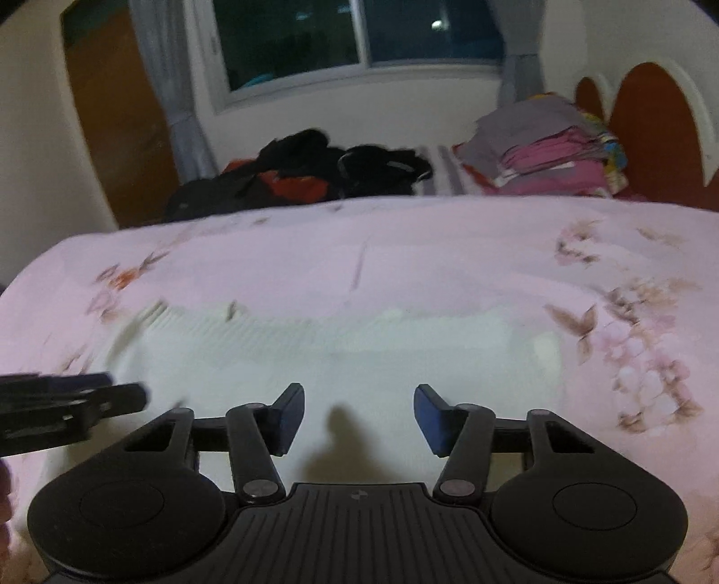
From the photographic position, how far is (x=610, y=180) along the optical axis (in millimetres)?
905

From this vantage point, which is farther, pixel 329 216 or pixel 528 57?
pixel 528 57

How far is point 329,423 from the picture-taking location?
0.199 meters

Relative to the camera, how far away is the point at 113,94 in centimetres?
145.2

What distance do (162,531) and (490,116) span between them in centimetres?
173.2

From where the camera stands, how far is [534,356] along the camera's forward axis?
0.693ft

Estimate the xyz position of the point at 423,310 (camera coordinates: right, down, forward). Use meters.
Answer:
(0.054, 0.001, 0.265)

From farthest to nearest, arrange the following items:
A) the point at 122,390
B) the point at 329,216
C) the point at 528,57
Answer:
the point at 528,57, the point at 329,216, the point at 122,390

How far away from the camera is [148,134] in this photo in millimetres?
1668

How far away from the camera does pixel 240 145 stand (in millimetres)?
1733

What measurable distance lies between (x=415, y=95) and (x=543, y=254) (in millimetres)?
1603

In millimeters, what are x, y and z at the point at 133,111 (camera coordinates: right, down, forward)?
(-1467, -1310, 1554)

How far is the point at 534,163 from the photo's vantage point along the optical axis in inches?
38.77

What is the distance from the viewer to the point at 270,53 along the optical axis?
143.0 cm

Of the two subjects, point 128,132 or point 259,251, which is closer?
point 259,251

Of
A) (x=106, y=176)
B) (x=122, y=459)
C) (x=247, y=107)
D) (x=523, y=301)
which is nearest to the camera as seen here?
(x=122, y=459)

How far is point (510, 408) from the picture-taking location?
18.5 cm

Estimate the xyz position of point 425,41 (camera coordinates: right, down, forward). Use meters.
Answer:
(0.369, -1.411, 1.312)

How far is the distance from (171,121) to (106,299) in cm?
175.5

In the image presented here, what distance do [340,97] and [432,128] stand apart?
0.519m

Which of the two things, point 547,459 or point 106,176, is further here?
point 106,176

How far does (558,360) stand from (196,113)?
84.65 inches

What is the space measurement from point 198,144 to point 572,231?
6.490ft
